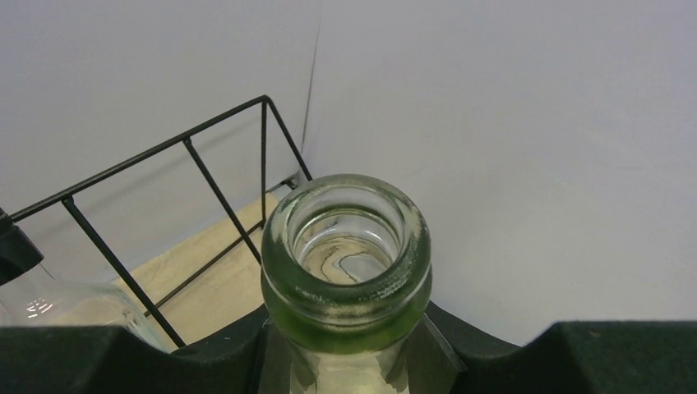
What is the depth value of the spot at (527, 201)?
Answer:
30.7 centimetres.
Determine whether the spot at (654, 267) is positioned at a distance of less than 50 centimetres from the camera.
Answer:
Yes.
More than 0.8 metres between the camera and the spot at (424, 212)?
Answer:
No.
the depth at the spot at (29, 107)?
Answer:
Estimated at 24.2 centimetres.
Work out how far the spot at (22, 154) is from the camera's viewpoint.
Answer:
About 25.7 centimetres.
